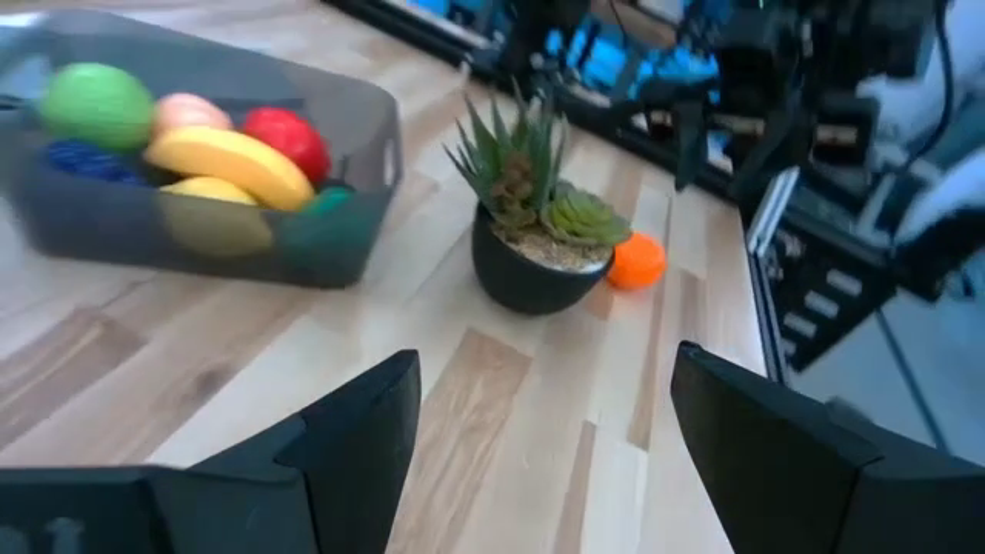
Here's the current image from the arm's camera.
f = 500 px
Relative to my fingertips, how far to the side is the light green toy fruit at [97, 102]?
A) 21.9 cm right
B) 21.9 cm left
B
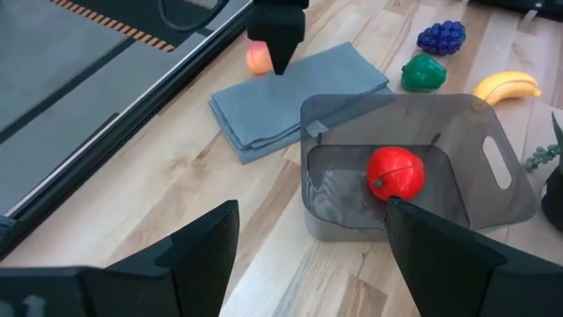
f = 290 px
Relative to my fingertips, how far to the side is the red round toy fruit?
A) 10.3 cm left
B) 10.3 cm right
B
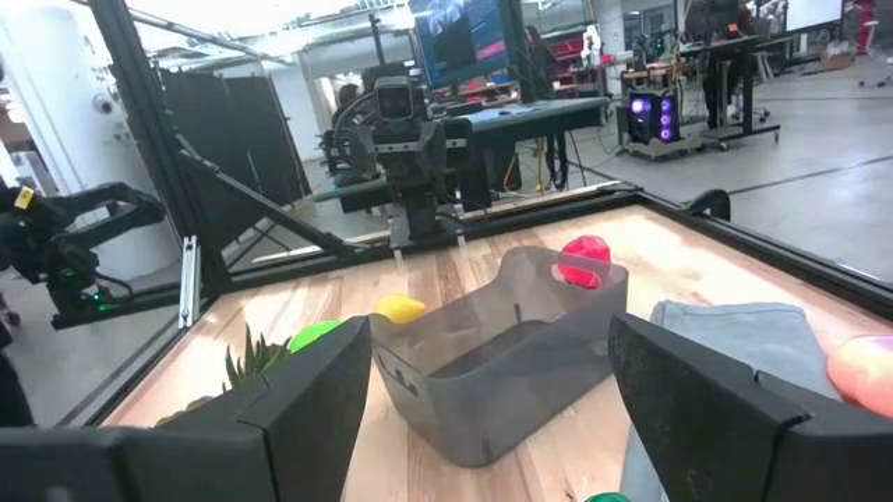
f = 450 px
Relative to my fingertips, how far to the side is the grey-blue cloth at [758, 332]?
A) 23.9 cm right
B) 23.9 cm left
A
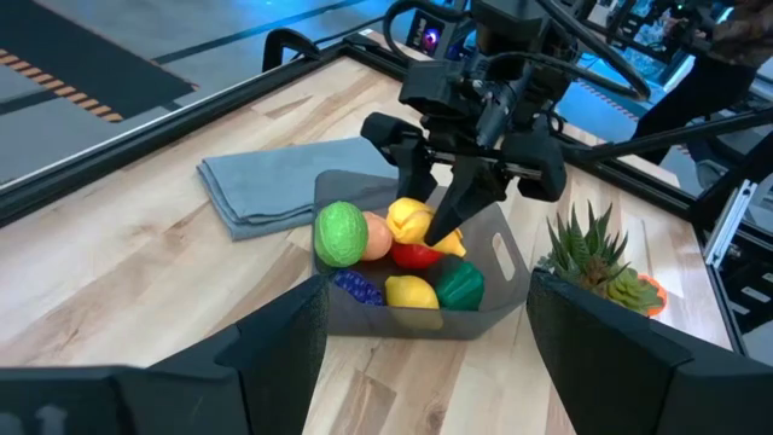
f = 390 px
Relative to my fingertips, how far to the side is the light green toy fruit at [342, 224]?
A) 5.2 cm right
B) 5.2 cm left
B
